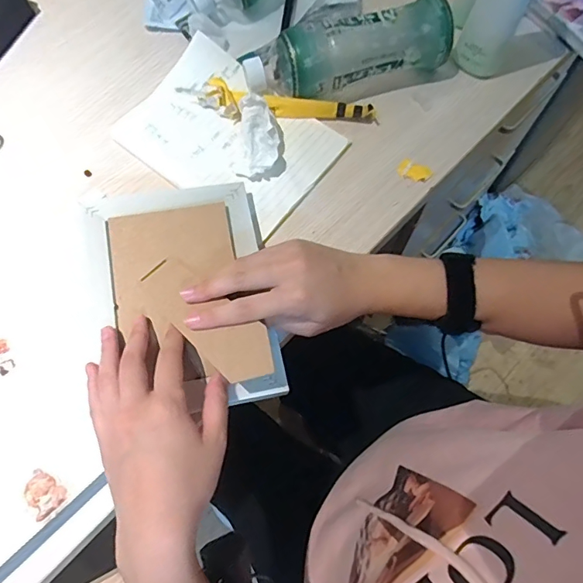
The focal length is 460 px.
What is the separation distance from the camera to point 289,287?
0.342 metres

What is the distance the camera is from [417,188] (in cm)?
45.5

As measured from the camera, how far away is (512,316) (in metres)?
0.364

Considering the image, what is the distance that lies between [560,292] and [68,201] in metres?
0.441

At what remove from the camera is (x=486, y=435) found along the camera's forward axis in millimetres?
298

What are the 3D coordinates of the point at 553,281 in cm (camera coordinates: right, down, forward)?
(19.9, -0.7, 35.5)

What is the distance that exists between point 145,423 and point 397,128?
14.83 inches

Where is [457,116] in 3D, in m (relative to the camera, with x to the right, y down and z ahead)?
(0.174, -0.182, 0.492)

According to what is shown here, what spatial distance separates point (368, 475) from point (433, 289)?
198 mm

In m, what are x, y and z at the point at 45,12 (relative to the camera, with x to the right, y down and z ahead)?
(-0.289, -0.327, 0.554)

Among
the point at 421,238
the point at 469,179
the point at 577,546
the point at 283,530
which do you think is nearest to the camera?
the point at 577,546

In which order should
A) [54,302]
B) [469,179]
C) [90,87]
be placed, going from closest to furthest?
[54,302]
[90,87]
[469,179]

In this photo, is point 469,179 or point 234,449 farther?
point 469,179

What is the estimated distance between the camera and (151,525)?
27.2 centimetres

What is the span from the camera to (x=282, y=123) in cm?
48.1

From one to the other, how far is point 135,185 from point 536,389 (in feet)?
3.536

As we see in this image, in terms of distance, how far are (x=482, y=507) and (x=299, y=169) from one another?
0.335 metres

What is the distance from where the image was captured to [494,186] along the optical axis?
46.17 inches

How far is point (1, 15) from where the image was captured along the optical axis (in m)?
0.524

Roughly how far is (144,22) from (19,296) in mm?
350

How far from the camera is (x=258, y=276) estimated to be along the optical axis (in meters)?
0.347

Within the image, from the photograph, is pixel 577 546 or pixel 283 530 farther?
pixel 283 530

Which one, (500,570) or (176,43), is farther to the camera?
(176,43)
